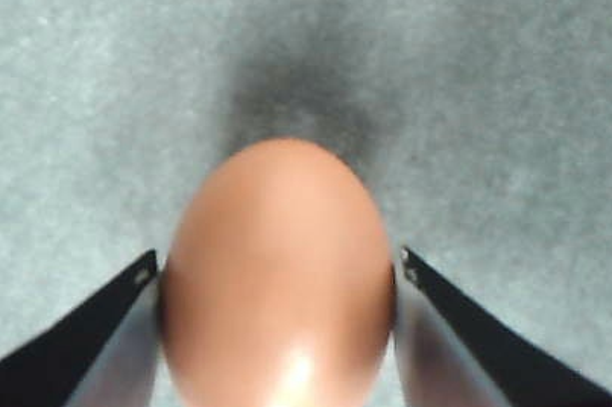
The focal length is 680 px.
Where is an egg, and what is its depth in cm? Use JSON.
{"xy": [277, 278], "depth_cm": 10.6}
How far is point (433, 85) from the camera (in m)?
0.143
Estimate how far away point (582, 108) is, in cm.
14.2
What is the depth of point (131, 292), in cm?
11.0
